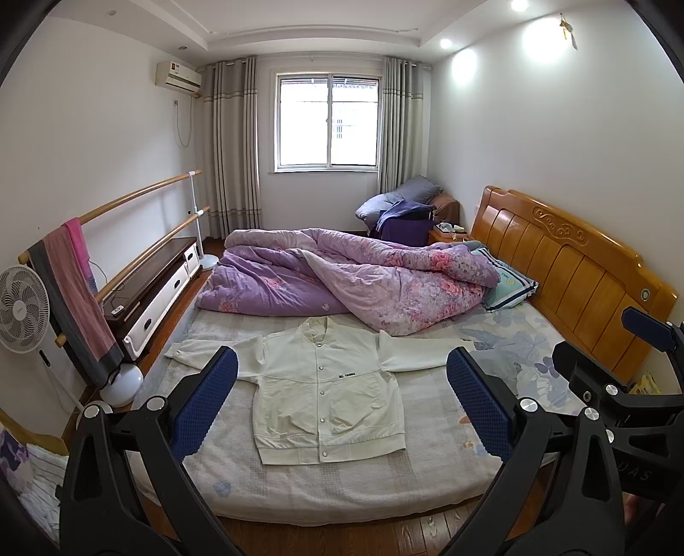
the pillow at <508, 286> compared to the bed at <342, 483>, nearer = the bed
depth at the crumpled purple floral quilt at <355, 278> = 1.37 m
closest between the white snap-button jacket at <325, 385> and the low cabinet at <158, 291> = the white snap-button jacket
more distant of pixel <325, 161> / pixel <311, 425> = pixel <325, 161>
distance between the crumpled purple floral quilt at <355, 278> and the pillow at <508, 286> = 1.00 m
